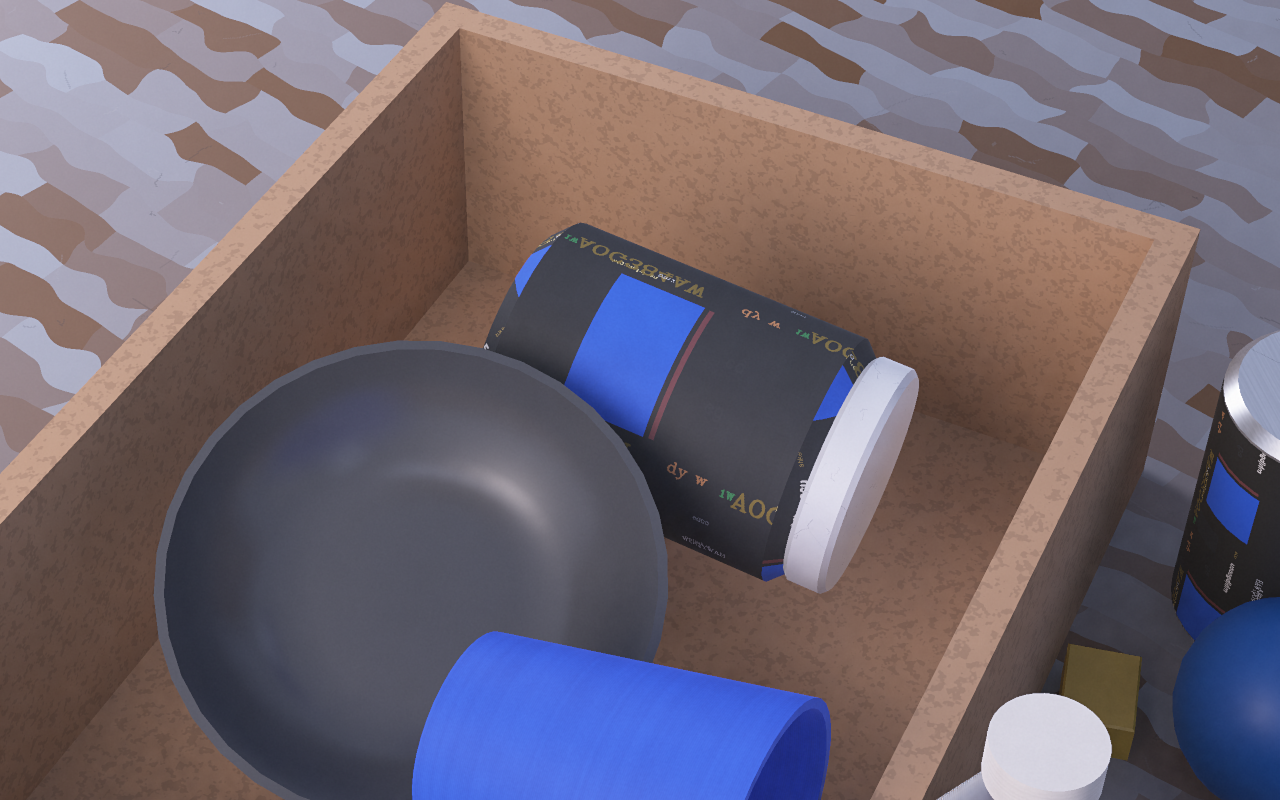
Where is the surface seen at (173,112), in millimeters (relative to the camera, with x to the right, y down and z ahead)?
(-208, -128, 1072)

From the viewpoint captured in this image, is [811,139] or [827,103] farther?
[827,103]

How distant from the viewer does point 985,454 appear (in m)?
0.92

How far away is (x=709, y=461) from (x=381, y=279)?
0.22 metres

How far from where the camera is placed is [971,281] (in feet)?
2.90

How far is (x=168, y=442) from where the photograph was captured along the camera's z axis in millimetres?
810

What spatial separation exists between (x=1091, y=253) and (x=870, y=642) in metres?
0.16

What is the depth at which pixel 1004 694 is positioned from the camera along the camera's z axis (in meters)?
0.75

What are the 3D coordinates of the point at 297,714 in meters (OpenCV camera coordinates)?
(-0.104, 0.096, 0.732)

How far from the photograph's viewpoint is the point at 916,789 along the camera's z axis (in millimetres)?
664

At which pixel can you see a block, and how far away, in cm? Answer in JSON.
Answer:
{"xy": [1105, 690], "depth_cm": 82.3}

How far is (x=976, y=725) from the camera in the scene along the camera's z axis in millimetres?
716

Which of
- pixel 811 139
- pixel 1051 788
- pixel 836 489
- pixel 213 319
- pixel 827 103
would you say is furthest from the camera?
pixel 827 103

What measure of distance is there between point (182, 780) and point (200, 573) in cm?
10.6

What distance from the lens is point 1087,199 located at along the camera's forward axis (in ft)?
2.79

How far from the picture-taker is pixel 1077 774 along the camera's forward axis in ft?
1.90

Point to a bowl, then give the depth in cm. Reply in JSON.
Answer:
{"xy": [392, 555], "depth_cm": 75.7}

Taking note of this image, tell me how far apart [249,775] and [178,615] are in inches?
2.20

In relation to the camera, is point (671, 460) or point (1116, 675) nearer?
point (671, 460)
